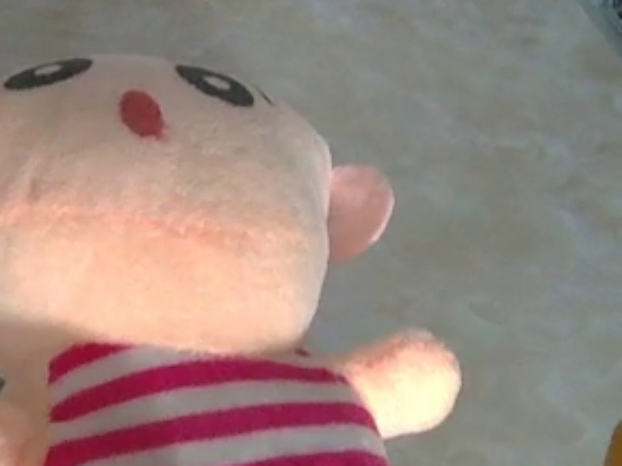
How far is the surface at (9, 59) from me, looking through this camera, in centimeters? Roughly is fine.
35 centimeters
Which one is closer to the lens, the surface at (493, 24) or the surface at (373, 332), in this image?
The surface at (373, 332)
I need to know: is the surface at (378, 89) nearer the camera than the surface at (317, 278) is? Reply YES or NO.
NO
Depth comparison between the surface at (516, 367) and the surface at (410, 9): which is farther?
The surface at (410, 9)
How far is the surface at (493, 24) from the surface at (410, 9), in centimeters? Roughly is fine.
4 centimeters
